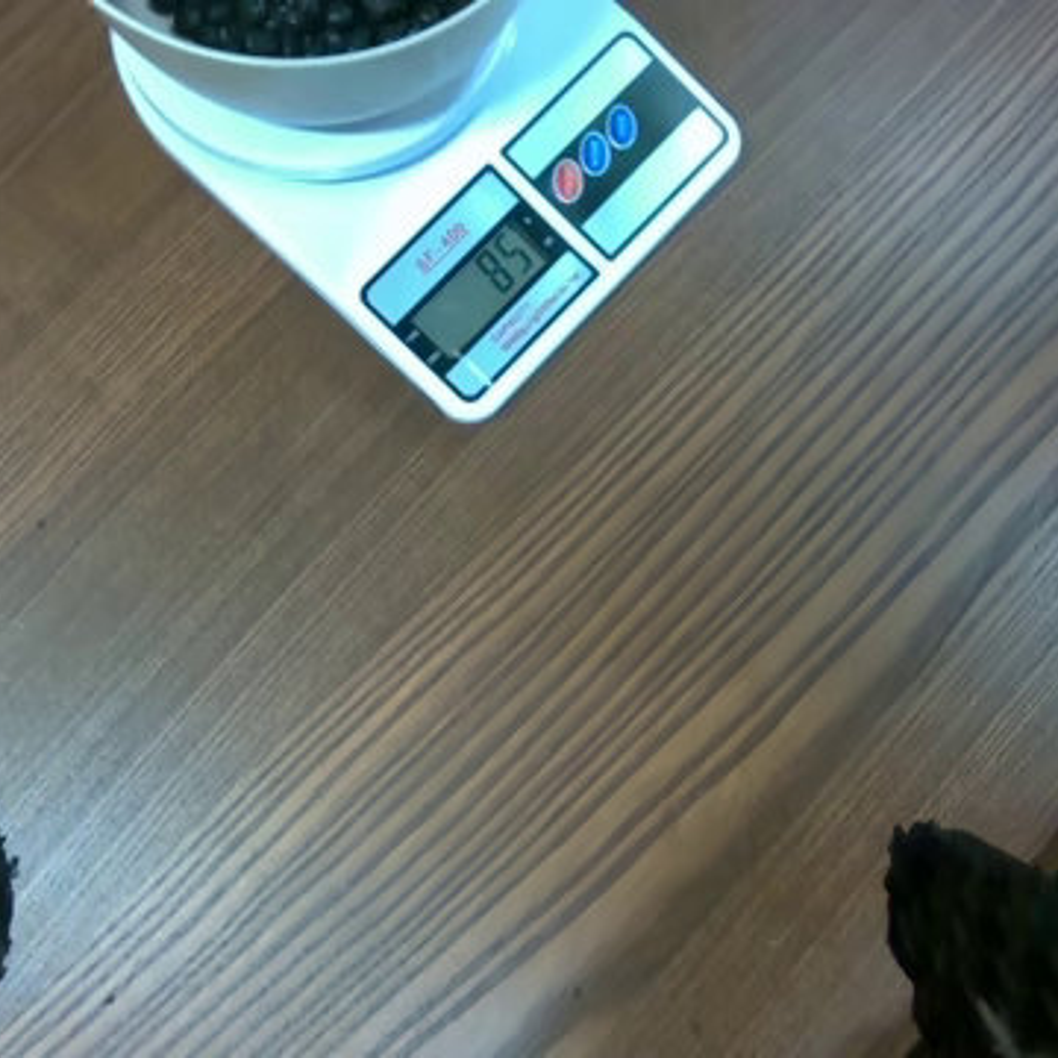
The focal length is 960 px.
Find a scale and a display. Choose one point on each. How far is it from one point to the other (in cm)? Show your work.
Scale: at (465, 216), depth ~ 33.2 cm
Display: at (506, 263), depth ~ 33.3 cm
Offset in the image plane ~ 2.2 cm
Depth offset = 33.3 - 33.2 = 0.1 cm
Total distance = sqrt(offset in the image plane**2 + depth offset**2) = sqrt(2.2**2 + 0.1**2) = 2.2 cm
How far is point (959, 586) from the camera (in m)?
0.348
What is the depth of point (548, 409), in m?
0.347
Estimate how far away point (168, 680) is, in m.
0.331
